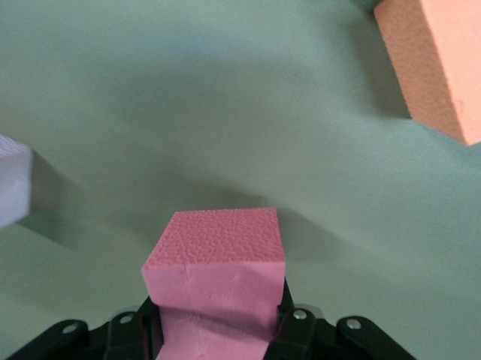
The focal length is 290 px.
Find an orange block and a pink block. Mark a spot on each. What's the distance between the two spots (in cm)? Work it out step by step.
Orange block: pixel (431, 37), depth ≈ 9.2 cm
Pink block: pixel (214, 269), depth ≈ 11.6 cm
Gap in the image plane ≈ 10.8 cm
Depth gap = 11.6 - 9.2 = 2.4 cm
Distance = sqrt(gap in the image plane^2 + depth gap^2) = sqrt(10.8^2 + 2.4^2) = 11.1 cm
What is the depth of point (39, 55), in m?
0.18
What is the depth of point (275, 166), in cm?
17.8
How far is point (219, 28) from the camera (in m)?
0.16
